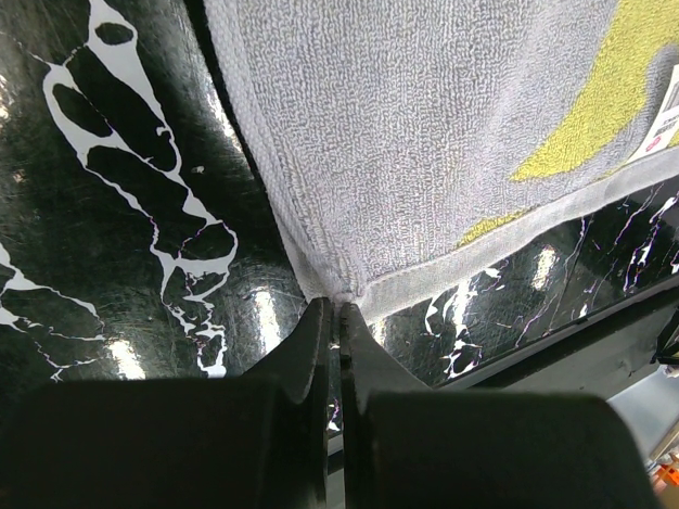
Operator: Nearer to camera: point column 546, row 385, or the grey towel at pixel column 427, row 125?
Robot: grey towel at pixel column 427, row 125
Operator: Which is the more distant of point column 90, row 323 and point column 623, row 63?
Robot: point column 623, row 63
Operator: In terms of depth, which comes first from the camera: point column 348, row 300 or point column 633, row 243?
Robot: point column 348, row 300
